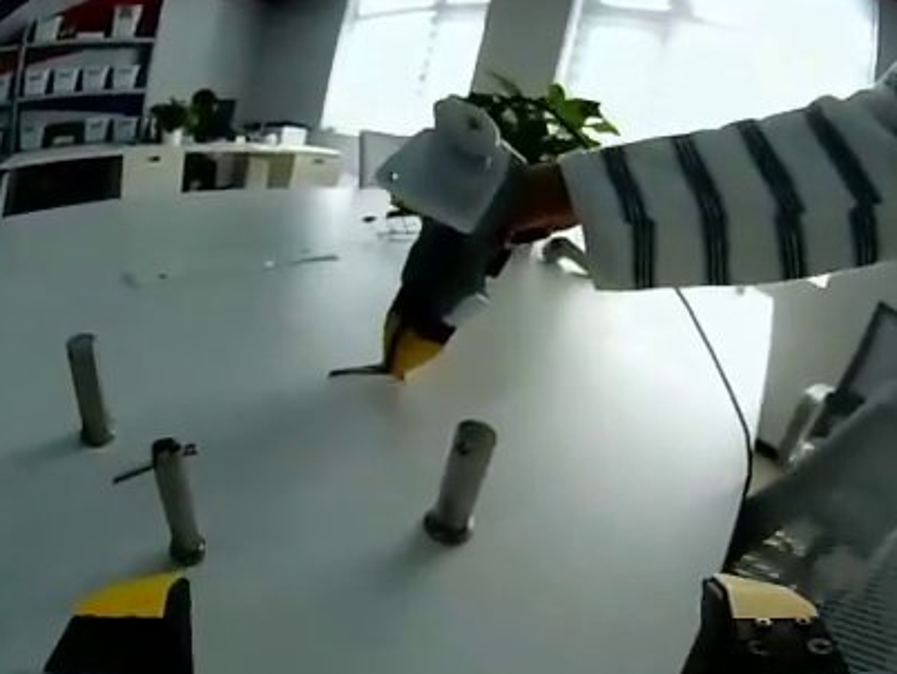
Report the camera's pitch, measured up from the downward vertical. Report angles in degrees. 67°
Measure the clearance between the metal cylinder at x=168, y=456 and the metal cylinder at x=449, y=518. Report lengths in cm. 11 cm
